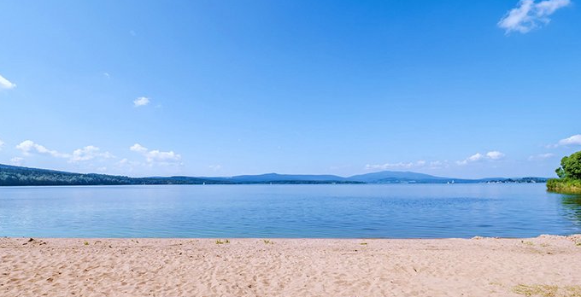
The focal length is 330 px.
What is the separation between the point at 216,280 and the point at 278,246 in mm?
8901

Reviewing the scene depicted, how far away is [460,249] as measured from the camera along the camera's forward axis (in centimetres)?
1726

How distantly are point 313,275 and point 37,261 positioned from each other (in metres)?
10.6

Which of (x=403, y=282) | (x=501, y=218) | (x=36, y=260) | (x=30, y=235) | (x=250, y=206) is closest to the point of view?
(x=403, y=282)

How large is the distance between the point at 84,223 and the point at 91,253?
23.8m

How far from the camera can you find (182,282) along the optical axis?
10.5 m

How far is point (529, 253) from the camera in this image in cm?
1617

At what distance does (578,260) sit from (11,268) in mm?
21980

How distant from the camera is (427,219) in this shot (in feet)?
121

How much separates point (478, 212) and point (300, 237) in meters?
31.7

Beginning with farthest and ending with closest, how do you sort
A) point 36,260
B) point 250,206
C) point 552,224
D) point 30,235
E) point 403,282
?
point 250,206
point 552,224
point 30,235
point 36,260
point 403,282

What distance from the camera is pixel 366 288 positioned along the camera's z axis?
1009 centimetres

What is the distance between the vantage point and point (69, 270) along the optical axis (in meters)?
11.2

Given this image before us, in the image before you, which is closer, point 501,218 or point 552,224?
point 552,224

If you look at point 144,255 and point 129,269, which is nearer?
point 129,269

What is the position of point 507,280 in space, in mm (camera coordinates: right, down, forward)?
(7001, 4294, 10960)

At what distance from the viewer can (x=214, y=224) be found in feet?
111

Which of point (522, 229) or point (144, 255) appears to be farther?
point (522, 229)

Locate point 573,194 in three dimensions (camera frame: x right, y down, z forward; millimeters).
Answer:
(61781, 10107, 74824)

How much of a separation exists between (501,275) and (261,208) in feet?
140

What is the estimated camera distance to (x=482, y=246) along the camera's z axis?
733 inches

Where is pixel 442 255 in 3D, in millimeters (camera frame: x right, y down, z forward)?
(6834, 4871, 15205)

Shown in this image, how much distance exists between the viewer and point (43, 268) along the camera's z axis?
11393 millimetres
